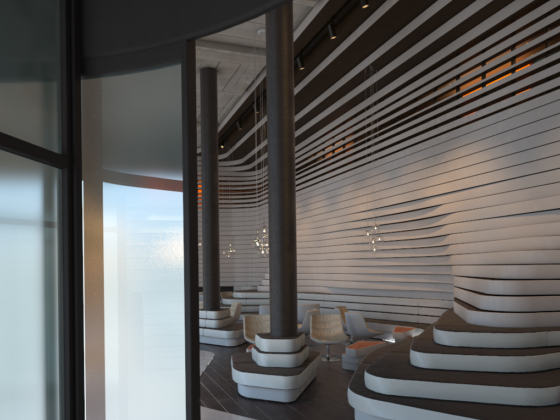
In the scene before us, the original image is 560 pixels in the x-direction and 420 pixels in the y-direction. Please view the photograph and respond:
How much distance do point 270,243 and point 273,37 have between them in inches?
107

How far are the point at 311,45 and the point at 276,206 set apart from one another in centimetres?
502

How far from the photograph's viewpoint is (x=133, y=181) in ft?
6.08

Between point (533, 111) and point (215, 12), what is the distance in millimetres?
6498

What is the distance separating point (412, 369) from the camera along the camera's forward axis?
16.0 ft

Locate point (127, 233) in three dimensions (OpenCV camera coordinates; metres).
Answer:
(-0.58, 0.09, 1.84)

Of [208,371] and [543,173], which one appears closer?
[543,173]

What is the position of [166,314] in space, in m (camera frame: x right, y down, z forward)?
(-0.42, 0.38, 1.75)

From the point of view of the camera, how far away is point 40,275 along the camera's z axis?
5.32ft

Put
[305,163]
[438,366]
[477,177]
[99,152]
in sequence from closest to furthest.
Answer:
[99,152], [438,366], [477,177], [305,163]

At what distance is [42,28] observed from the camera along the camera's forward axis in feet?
5.73

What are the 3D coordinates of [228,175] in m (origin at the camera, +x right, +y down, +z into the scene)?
(-2.03, -1.33, 19.24)

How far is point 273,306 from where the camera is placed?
6.32m

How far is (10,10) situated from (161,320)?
112 cm

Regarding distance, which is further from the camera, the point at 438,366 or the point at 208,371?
the point at 208,371

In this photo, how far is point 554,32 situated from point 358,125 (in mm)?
5260

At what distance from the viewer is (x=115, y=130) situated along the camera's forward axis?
6.23 feet

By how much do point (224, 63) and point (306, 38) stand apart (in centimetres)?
206

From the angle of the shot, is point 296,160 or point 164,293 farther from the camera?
point 296,160

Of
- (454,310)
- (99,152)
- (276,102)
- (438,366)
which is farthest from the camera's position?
(454,310)

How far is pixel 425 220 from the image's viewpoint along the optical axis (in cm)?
940

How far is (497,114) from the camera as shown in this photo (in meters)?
7.61

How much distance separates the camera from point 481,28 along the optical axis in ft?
26.0
